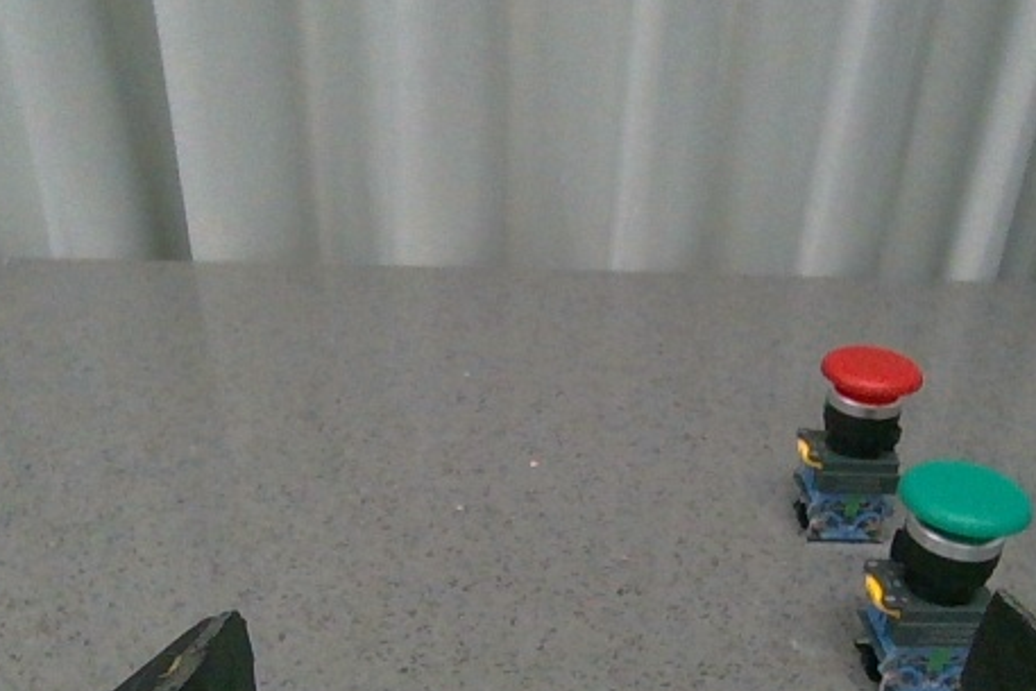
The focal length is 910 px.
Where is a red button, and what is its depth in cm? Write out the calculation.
Pixel: (869, 374)
Edges: (826, 377), (921, 377)
Span in pixels = 921 - 826 = 95 px
True span: about 3.5 cm
Depth = focal length * true span / span in pixels = 910 * 3.5 / 95 = 33.5 cm
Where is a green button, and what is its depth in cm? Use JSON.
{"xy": [964, 499], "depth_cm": 27.4}
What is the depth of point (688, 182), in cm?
65.3
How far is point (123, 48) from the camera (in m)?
0.63
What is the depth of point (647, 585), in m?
0.35
